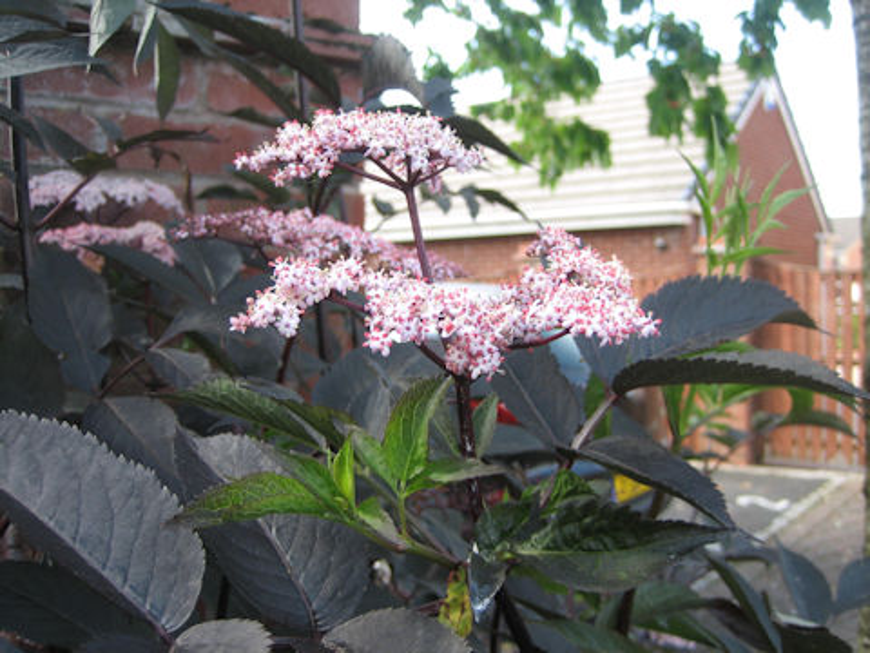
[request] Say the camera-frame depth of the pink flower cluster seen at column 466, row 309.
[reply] 46.3 cm
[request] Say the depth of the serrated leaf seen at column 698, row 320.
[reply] 48.2 cm
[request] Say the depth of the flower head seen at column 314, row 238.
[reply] 50.7 cm
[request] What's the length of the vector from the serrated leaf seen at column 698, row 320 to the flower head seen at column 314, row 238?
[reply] 16.3 cm
